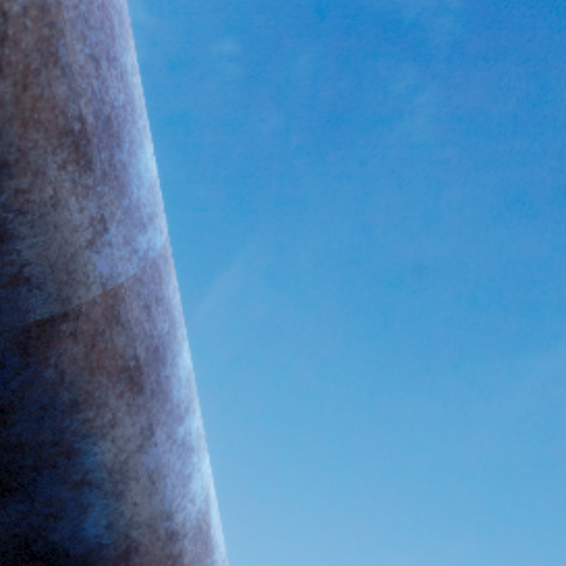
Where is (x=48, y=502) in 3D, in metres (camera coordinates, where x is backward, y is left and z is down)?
(-0.99, 0.38, 0.36)

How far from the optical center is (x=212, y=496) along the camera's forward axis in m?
1.37

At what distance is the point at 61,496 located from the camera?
100cm

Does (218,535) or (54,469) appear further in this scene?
(218,535)

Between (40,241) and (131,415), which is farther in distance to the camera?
(131,415)

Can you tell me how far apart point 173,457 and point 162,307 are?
0.28 m

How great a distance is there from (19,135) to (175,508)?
2.36ft

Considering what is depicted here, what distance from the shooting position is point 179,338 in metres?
1.16

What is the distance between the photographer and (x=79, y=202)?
34.7 inches

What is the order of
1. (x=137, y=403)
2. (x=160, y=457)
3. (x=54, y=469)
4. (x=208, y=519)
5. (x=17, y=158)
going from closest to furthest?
(x=17, y=158) → (x=54, y=469) → (x=137, y=403) → (x=160, y=457) → (x=208, y=519)

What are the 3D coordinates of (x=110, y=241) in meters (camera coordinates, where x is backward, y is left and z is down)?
(-0.93, 0.25, -0.06)

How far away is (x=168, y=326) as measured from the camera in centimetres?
110

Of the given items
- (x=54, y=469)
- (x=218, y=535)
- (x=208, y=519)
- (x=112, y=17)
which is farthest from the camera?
(x=218, y=535)

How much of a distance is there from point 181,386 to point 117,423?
0.17m

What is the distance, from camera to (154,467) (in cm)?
110

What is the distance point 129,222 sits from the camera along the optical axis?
974mm

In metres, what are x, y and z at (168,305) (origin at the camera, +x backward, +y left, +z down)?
(-1.11, 0.20, 0.04)

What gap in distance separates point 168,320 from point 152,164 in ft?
0.83

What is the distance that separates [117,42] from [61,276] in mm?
330

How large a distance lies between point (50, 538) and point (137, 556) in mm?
173

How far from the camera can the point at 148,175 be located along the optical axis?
1036mm

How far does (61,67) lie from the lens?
0.82m

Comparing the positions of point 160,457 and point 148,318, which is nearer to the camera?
point 148,318
